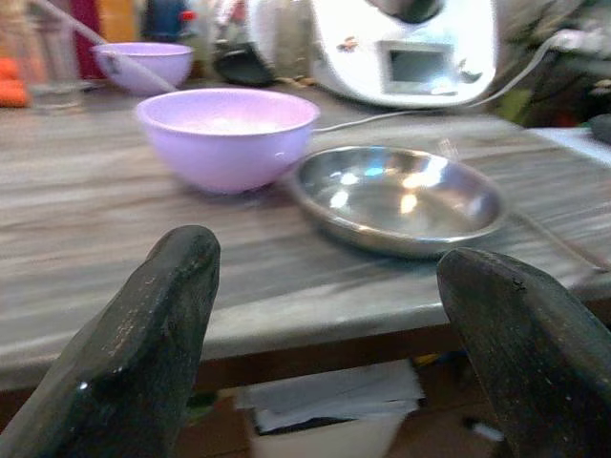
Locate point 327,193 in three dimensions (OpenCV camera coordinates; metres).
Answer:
(0.014, -0.026, 0.284)

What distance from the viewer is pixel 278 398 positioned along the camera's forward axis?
2.044ft

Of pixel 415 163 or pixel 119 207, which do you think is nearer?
pixel 119 207

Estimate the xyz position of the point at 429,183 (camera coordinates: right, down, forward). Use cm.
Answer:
(9.4, -3.5, 30.4)

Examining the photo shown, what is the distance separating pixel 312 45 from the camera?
1.851 feet

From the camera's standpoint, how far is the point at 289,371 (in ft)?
0.663

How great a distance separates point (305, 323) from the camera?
18.9cm

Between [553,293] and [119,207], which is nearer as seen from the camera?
[553,293]

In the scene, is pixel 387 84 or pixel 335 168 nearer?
pixel 335 168

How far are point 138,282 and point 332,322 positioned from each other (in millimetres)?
135

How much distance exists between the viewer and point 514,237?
272 millimetres

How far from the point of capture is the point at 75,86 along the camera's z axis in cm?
44.4

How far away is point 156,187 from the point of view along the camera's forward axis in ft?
0.981

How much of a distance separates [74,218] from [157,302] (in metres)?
0.231

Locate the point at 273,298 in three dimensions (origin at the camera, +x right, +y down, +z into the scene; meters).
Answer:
(-0.018, 0.036, 0.201)

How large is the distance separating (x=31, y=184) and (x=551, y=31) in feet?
2.564

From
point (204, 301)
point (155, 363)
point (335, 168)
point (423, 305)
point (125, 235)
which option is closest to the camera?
point (155, 363)

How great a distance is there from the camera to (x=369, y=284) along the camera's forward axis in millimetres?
215

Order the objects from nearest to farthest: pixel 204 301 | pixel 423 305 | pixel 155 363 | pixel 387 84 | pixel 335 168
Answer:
pixel 155 363, pixel 204 301, pixel 423 305, pixel 335 168, pixel 387 84

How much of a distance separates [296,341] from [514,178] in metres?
0.293

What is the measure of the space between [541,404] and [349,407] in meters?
0.625

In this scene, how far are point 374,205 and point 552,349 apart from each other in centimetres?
23.1

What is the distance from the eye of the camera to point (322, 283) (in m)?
0.213
